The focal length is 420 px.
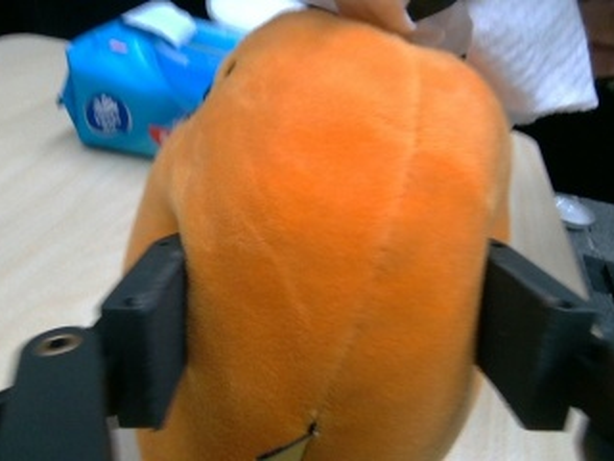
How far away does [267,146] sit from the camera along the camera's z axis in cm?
7.3

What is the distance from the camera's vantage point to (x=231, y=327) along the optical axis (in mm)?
74

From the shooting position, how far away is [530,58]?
0.376ft

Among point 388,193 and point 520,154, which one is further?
point 520,154

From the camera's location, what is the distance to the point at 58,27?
3.356ft

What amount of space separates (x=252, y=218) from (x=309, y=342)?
0.92 inches

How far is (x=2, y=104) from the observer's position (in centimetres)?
33.8

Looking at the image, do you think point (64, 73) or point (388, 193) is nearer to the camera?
point (388, 193)

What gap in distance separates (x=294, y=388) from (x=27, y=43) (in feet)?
1.86

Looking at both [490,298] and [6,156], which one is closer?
[490,298]

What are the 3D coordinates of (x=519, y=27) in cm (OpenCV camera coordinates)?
(5.6, -5.3, 11.1)

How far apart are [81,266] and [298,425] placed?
17.5 centimetres

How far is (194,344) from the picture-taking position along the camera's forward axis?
0.08 meters

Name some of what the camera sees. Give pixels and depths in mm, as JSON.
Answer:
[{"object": "orange plush toy", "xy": [332, 239], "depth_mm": 70}]

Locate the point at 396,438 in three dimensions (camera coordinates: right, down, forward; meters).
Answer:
(0.016, 0.037, 0.075)

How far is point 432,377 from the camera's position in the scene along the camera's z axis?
0.07 meters

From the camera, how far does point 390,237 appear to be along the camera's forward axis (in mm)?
70

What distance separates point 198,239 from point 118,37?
0.26 m
